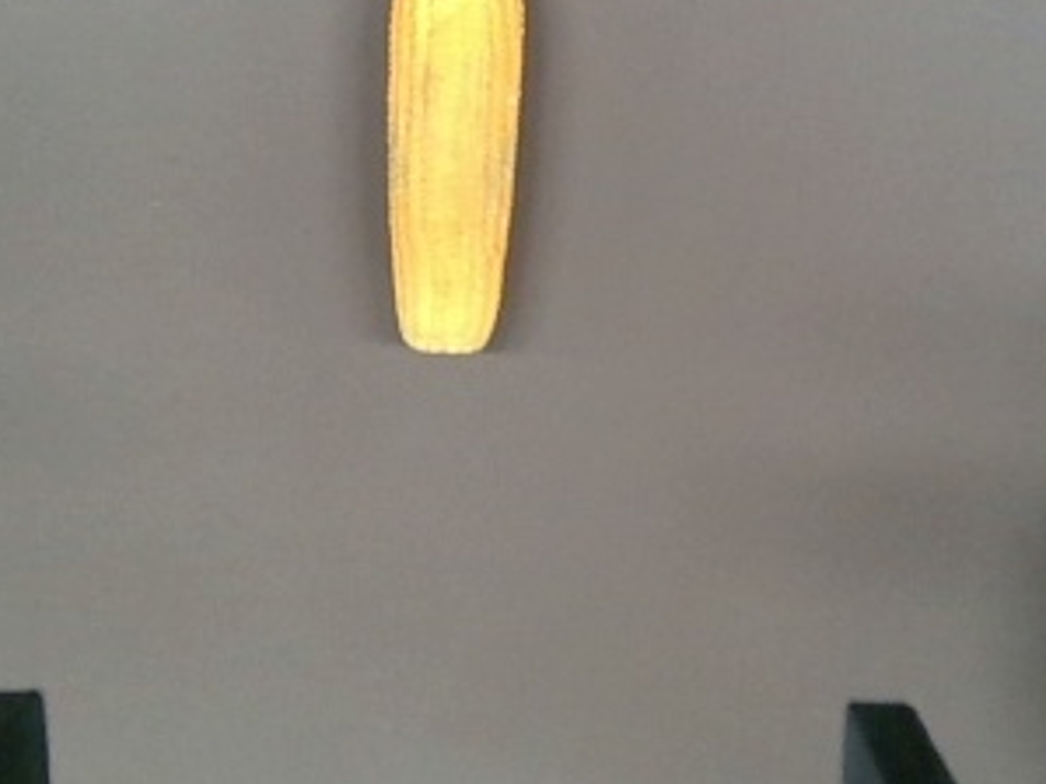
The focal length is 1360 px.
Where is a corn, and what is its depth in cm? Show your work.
Location: (456, 8)
Edges: (390, 154), (516, 154)
Apparent size = 516 - 390 = 126 px
True size ≈ 4.8 cm
Distance = focal length * true size / apparent size = 1360 * 4.8 / 126 = 51.8 cm
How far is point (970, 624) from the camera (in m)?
0.594
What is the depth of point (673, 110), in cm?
55.3
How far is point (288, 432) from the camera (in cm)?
58.3
